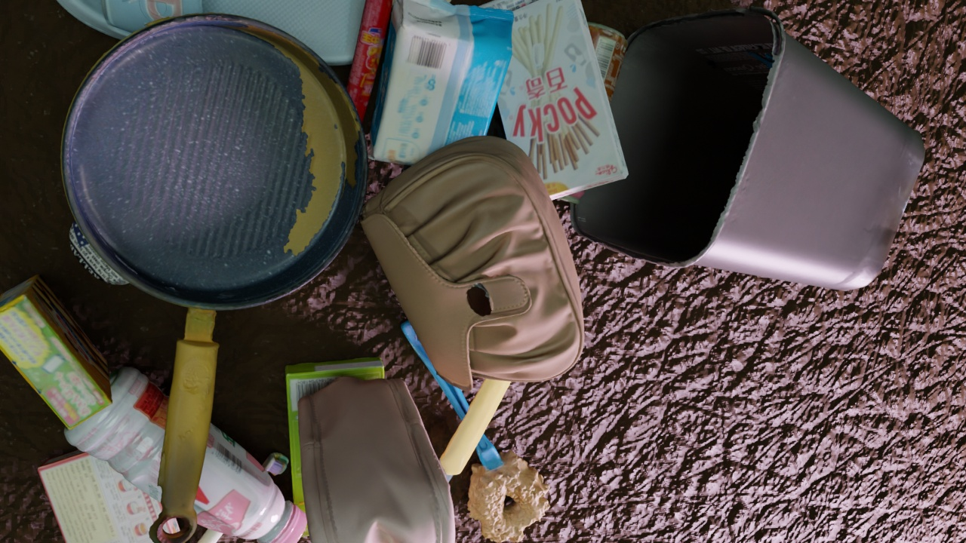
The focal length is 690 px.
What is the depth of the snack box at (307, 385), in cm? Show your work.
Opposite edges: (302, 363), (302, 509)
Actual span ≈ 13.2 cm
Span in the image = 509 - 363 = 146 px
Depth = focal length * actual span / span in the image = 690 * 13.2 / 146 = 62.4 cm
